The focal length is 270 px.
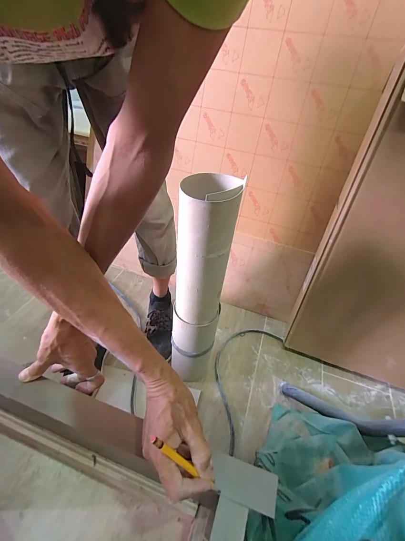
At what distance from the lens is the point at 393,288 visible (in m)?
0.690

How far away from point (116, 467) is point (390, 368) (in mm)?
807

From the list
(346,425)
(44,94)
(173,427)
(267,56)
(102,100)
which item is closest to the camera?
(173,427)

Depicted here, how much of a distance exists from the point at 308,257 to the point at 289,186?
240 mm

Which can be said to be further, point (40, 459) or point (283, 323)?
point (283, 323)

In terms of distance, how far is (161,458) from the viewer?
28.4cm

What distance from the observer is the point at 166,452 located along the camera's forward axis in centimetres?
28.5

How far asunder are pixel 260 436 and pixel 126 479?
0.410 m

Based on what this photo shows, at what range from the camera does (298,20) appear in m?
0.675

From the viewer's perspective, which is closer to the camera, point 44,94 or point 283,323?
point 44,94

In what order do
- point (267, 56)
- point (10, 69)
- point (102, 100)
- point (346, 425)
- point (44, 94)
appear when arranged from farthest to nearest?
1. point (267, 56)
2. point (346, 425)
3. point (102, 100)
4. point (44, 94)
5. point (10, 69)

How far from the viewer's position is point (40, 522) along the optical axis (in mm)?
388

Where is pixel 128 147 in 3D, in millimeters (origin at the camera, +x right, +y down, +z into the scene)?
(-77, -129, 278)

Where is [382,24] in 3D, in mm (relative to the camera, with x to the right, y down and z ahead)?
(421, -573, 619)

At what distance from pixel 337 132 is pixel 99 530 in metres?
1.001

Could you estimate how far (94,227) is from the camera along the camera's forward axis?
32.0 centimetres

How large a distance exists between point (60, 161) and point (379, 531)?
656 mm

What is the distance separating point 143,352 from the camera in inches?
12.71

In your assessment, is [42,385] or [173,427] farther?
[42,385]

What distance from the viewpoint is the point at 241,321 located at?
974 millimetres

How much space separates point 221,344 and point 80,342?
57.0 centimetres

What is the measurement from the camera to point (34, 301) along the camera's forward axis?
3.118 ft

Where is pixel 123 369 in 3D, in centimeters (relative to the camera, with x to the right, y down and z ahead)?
(-23.5, 29.3, 79.0)
